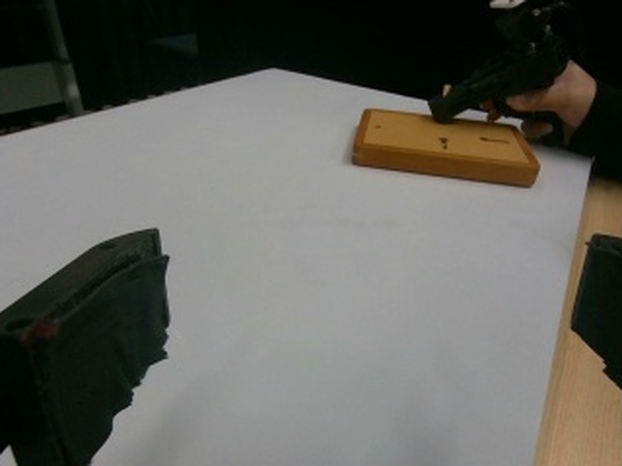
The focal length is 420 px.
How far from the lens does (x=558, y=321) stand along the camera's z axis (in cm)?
23.7

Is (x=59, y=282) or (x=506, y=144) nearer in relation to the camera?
(x=59, y=282)

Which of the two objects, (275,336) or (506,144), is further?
(506,144)

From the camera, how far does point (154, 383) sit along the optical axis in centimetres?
19.3

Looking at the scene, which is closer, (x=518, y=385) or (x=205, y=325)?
(x=518, y=385)

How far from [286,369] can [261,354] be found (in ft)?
0.05

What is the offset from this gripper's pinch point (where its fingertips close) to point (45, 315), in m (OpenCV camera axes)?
(-0.051, 0.004, -0.054)

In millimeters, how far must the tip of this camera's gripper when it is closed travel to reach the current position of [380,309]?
134

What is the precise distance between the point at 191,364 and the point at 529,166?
0.32 m

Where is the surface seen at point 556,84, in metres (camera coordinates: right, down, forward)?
(0.247, -0.149, 0.410)

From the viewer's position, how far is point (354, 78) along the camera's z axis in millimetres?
792

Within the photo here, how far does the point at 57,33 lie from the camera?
1473 mm

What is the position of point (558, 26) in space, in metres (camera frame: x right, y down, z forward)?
(0.239, -0.200, 0.393)

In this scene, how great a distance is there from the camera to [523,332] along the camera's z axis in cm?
22.7

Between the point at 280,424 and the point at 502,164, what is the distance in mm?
301

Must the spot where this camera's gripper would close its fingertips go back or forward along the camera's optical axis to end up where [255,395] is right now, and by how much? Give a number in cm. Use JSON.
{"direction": "forward", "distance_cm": 7.7}

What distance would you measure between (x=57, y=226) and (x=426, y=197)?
280 millimetres

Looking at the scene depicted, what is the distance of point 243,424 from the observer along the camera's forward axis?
178 millimetres

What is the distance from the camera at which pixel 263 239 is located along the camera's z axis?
29.3 cm

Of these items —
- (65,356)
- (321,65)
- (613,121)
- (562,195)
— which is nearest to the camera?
(65,356)

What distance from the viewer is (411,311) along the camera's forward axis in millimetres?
239

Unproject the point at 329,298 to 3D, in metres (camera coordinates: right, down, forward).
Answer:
(0.011, 0.038, 0.246)

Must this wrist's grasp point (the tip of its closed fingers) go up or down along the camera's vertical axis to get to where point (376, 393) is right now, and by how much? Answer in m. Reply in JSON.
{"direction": "down", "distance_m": 0.066}

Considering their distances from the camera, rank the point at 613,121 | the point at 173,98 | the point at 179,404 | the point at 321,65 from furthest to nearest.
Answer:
the point at 321,65 > the point at 173,98 > the point at 613,121 > the point at 179,404

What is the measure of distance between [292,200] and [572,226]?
22.3cm

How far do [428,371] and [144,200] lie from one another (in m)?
0.24

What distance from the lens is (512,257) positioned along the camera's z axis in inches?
11.26
